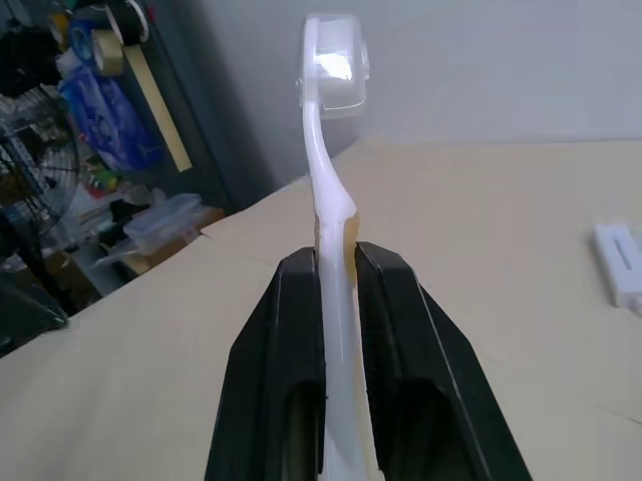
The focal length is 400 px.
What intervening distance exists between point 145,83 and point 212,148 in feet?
0.65

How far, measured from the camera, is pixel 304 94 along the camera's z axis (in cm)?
13.6

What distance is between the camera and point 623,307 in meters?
0.27

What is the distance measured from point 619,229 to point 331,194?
1.095 feet

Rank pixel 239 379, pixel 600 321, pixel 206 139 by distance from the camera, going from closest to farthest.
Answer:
1. pixel 239 379
2. pixel 600 321
3. pixel 206 139

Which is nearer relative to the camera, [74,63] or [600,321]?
[600,321]

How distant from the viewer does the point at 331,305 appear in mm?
91

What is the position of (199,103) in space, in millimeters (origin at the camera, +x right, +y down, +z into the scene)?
(-252, -296, 853)

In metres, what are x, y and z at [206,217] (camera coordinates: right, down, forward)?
(-0.268, -0.054, 0.968)

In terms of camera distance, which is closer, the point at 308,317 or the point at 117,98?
the point at 308,317

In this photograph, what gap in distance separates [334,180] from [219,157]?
2.747 feet

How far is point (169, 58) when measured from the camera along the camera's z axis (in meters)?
0.80

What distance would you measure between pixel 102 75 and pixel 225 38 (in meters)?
0.31

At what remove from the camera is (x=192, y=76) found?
838mm

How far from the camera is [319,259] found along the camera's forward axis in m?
0.10

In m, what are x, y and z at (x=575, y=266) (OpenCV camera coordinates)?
(0.214, 0.021, 0.323)

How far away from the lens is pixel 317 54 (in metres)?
0.14

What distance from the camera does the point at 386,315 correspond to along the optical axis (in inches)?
2.63

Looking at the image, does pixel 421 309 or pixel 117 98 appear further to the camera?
pixel 117 98

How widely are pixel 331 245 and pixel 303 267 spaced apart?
0.02m

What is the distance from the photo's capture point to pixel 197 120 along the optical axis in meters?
0.86

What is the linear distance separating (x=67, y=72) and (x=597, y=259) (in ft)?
3.68

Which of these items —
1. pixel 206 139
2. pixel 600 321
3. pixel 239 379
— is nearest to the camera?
pixel 239 379
